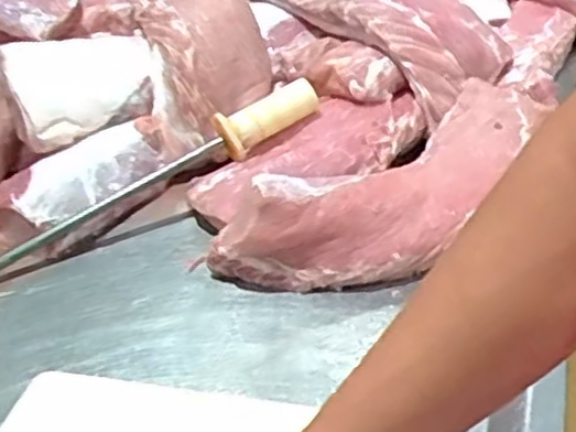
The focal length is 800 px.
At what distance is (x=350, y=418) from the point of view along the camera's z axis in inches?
13.72

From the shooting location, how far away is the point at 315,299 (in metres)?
0.682

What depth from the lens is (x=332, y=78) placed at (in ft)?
2.719

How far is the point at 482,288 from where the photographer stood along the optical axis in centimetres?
32.7

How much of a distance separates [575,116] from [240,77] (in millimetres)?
585

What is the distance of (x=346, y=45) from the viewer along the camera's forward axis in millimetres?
858

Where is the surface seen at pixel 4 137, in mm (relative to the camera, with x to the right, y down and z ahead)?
(-293, -82, 837)

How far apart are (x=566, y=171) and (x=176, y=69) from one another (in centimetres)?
57.7

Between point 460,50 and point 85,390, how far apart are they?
51.7 centimetres

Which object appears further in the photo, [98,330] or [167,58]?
[167,58]

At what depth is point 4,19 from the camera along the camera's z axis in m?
0.909

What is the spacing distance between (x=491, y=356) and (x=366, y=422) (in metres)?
0.061

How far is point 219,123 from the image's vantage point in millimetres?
784

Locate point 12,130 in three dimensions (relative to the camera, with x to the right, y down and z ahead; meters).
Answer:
(-0.286, -0.089, 0.839)

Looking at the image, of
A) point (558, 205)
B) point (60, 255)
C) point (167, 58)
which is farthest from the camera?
point (167, 58)

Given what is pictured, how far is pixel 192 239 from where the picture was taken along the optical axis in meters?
0.766

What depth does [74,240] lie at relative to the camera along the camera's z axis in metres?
0.759

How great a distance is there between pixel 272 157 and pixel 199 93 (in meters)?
0.131

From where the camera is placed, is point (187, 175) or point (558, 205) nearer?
point (558, 205)

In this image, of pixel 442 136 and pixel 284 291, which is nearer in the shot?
pixel 284 291

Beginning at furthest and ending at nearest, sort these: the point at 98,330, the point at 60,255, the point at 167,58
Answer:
the point at 167,58, the point at 60,255, the point at 98,330

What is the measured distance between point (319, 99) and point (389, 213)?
18.7 cm

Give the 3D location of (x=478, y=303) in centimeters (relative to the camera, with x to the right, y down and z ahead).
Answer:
(7.9, 3.6, 32.7)
